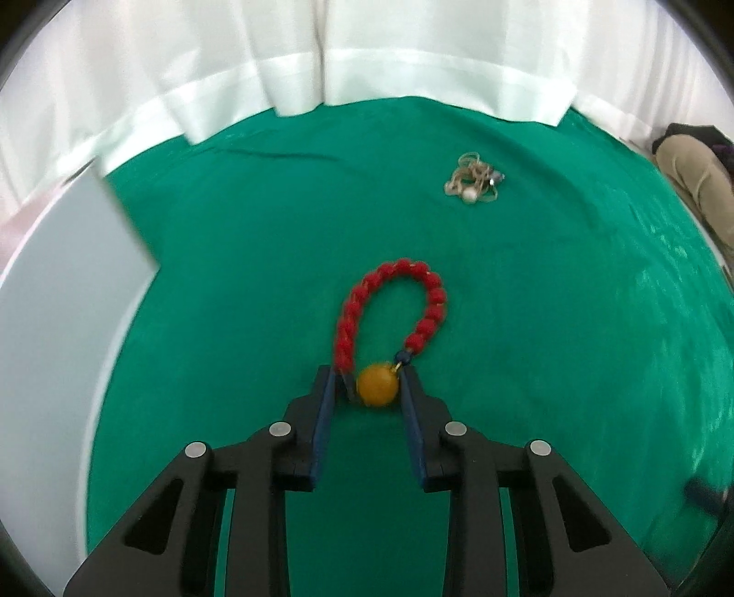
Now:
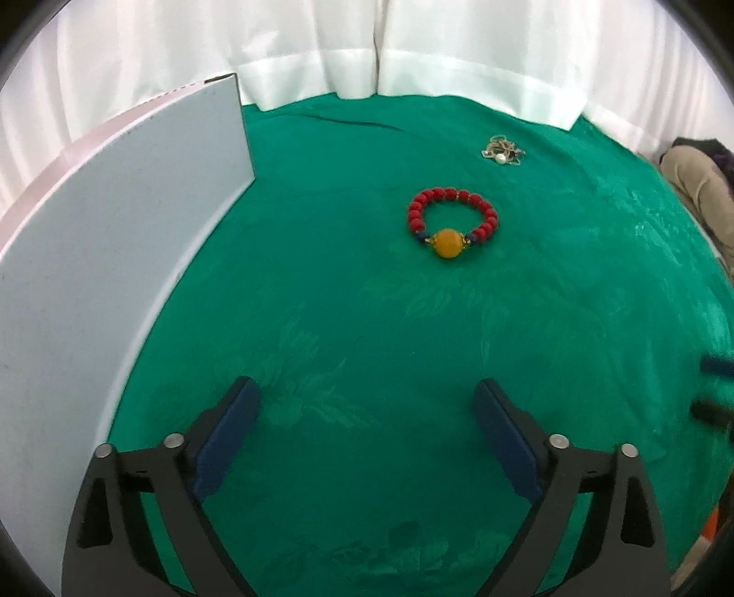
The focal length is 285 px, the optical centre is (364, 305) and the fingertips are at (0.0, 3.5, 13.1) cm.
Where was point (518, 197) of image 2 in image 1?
[486, 266]
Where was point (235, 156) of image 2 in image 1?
[118, 261]
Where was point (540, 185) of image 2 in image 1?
[520, 235]
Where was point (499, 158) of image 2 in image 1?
[468, 195]
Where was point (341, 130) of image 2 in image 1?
[270, 169]
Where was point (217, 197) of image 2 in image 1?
[114, 310]
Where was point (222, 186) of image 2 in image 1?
[116, 296]
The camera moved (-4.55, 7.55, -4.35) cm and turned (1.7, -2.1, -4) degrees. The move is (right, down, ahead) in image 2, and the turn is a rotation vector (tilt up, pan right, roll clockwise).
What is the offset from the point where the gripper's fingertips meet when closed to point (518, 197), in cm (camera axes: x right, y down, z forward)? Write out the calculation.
In image 1: (486, 266)
Lens distortion: too large to triangulate
Depth ~ 18.5 cm
Right of the camera ~ 11.9 cm
Down from the camera ~ -8.3 cm
Offset = (right, down, depth) - fingertips = (11.9, -8.3, 18.5) - (0.0, 3.5, 13.1) = (11.9, -11.8, 5.4) cm
Between the fingers? no
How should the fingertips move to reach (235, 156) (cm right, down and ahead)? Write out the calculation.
In image 1: (118, 261)
Lens distortion: too large to triangulate
Depth ~ 17.4 cm
Right of the camera ~ -9.6 cm
Down from the camera ~ -11.0 cm
Offset = (right, down, depth) - fingertips = (-9.6, -11.0, 17.4) - (0.0, 3.5, 13.1) = (-9.6, -14.5, 4.3) cm
Between the fingers? no
